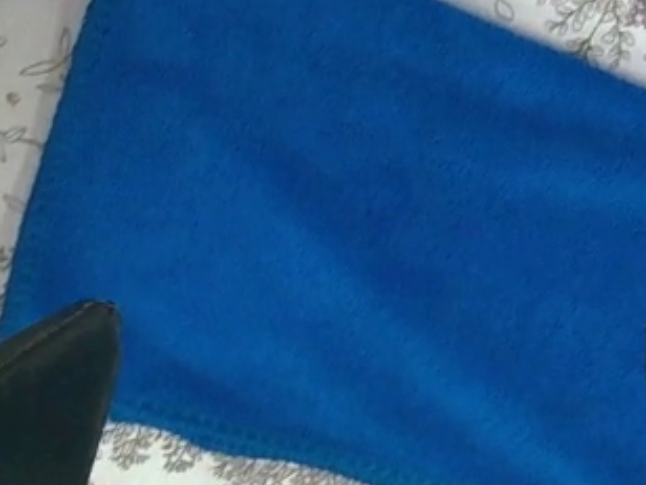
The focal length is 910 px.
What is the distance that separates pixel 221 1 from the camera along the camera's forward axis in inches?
9.31

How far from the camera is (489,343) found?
268 mm

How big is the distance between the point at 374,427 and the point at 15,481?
0.566ft

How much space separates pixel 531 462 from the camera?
0.28m

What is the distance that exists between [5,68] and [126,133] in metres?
0.04

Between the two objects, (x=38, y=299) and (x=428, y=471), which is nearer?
(x=38, y=299)

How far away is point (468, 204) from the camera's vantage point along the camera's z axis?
0.841 feet

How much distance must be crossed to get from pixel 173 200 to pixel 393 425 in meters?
0.10

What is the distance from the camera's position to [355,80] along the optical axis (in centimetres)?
24.4

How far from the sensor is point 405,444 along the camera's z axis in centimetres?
27.9

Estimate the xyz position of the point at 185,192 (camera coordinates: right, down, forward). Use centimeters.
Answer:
(-3.7, -1.4, 25.2)

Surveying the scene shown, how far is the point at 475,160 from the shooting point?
0.25 m

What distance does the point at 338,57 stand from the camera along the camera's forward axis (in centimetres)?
24.2

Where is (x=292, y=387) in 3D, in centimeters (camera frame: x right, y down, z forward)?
(-0.8, 4.3, 27.1)

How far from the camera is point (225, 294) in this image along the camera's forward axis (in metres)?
0.26

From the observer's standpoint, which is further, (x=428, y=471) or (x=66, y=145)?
(x=428, y=471)

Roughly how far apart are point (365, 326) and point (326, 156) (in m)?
0.05

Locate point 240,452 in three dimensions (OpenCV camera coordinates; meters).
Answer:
(-0.024, 0.063, 0.280)

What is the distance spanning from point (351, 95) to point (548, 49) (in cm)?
5.7
